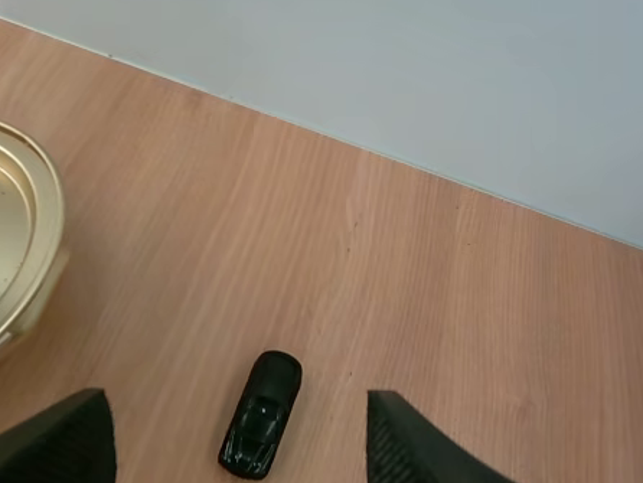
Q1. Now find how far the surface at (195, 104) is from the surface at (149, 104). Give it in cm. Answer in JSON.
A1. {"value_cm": 3.4}

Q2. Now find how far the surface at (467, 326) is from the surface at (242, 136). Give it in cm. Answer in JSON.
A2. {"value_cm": 20.8}

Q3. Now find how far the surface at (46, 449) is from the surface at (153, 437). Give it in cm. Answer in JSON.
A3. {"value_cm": 20.5}

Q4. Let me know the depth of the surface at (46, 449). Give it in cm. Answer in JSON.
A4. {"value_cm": 9.2}

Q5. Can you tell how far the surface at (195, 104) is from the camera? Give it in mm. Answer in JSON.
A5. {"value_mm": 418}

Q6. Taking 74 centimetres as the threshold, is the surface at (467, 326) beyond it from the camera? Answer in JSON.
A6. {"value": false}

